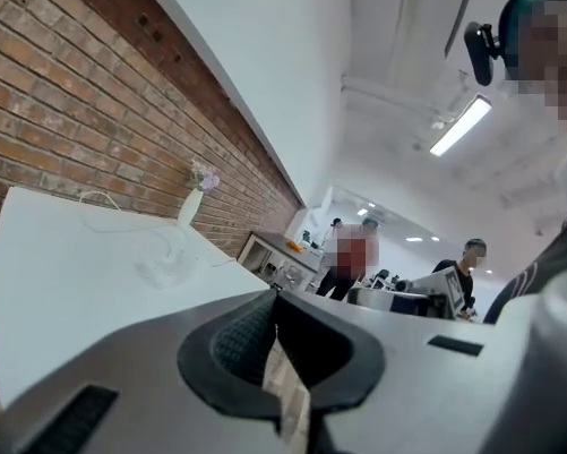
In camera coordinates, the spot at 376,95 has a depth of 1.552 metres.
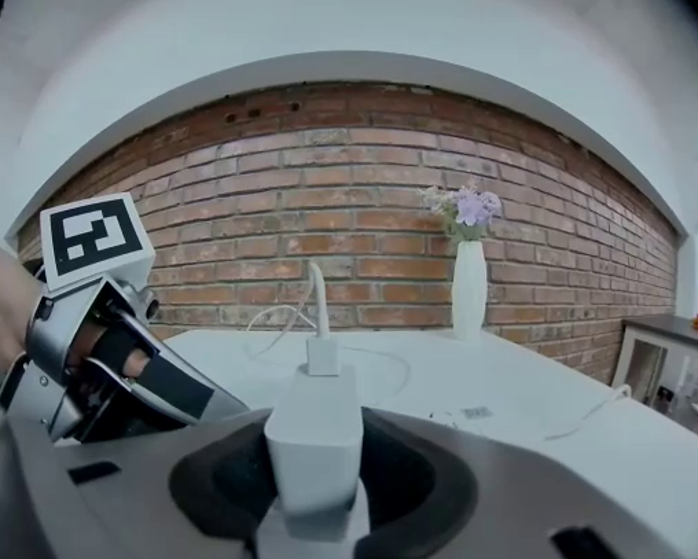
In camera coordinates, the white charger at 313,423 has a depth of 0.068 metres.
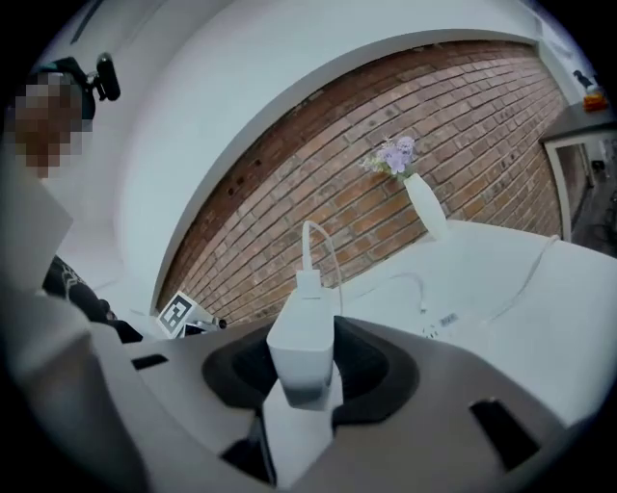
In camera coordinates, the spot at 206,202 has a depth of 0.694 metres.
